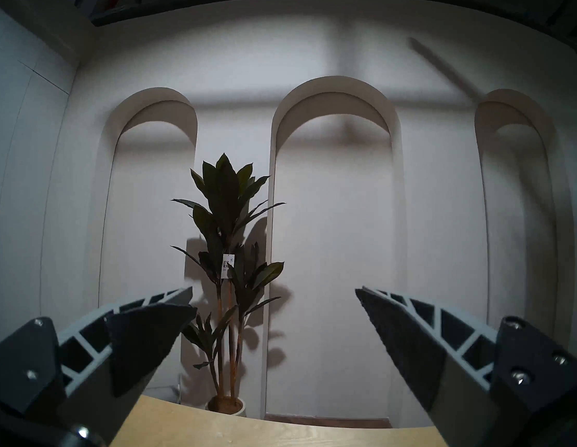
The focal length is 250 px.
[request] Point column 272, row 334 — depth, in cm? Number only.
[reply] 158
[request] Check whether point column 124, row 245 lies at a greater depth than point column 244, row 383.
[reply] Yes
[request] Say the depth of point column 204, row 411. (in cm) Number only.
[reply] 43
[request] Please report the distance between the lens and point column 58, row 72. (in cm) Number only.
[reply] 149
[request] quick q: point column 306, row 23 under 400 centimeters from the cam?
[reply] Yes
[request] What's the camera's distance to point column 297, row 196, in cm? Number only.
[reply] 167
